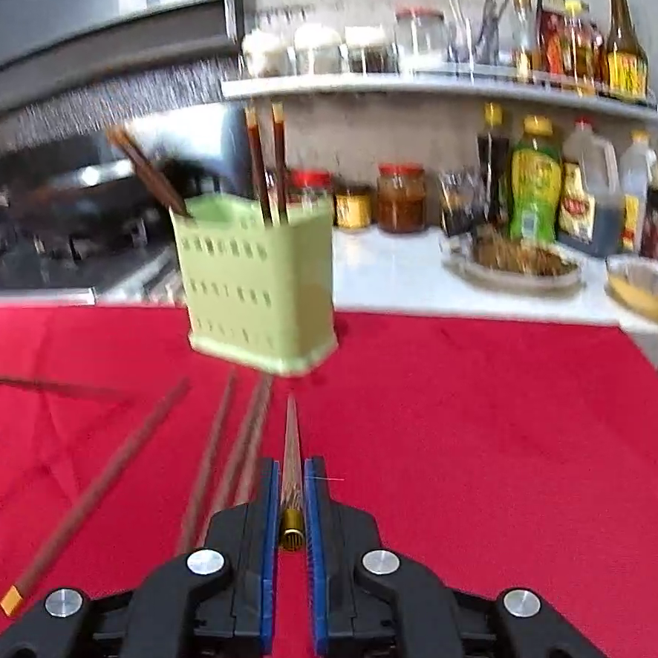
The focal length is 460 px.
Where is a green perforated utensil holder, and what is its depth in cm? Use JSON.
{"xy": [256, 282], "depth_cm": 38.0}
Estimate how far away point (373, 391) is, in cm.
37.1
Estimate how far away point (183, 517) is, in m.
0.265
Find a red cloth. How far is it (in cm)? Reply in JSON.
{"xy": [504, 453], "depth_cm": 29.2}
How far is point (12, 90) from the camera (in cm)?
84.0
